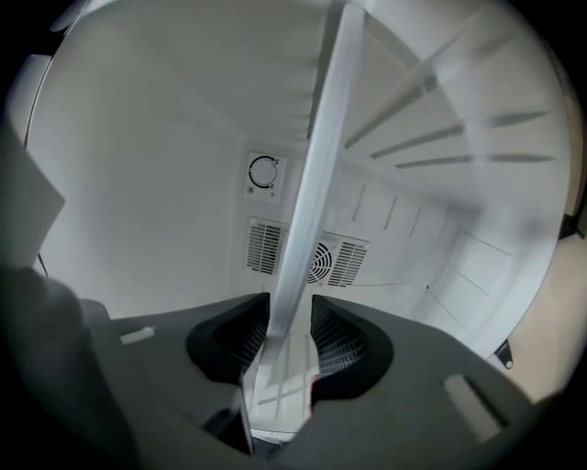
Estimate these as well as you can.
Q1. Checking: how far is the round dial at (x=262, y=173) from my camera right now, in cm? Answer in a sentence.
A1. The distance from the camera to the round dial at (x=262, y=173) is 19 cm.

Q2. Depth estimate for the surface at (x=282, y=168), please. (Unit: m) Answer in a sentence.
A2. The camera is separated from the surface at (x=282, y=168) by 0.19 m.

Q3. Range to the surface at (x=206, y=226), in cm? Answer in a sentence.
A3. The surface at (x=206, y=226) lies at roughly 21 cm from the camera.

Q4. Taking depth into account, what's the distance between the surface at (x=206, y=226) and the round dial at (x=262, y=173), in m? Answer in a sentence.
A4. A straight line from the surface at (x=206, y=226) to the round dial at (x=262, y=173) would be 0.13 m long.

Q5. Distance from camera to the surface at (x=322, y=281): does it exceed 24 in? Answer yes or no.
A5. no

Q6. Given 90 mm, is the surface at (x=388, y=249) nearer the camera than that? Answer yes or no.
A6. no

